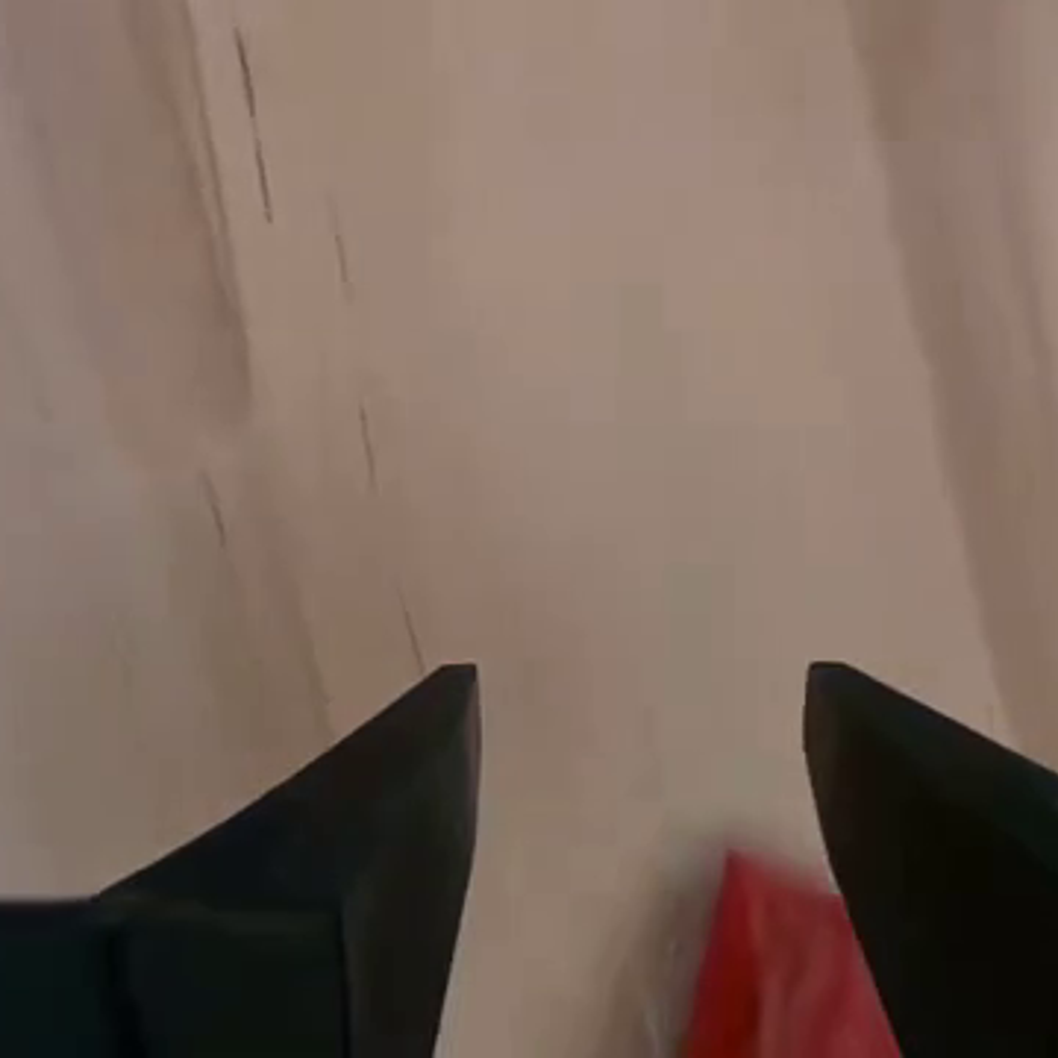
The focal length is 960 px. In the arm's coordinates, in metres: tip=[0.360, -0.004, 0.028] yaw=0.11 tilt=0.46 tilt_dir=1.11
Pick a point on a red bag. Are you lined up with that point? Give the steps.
Red bag: at (789, 1003)
Where the gripper would land: (567, 661)
Gap right in the picture ≈ 0.036 m
Gap up in the picture ≈ -0.055 m
Picture right, in the arm's axes = (cos(yaw), sin(yaw)) = (cos(0.11), sin(0.11)) = (0.994, 0.110)
Picture up, in the arm's axes = (-sin(yaw), cos(yaw)) = (-0.110, 0.994)
Move = gap right × picture right + gap up × picture up = 0.036 × (0.994, 0.110) + (-0.055) × (-0.110, 0.994) = (0.042, -0.051) m
New position = tip + move = (0.360, -0.004) + (0.042, -0.051) = (0.402, -0.055) m
Distance to move = √(0.042² + (-0.051)²) = 0.066 m
Lined up (within 0.02 m)? 0.066 ≥ 0.02, so no
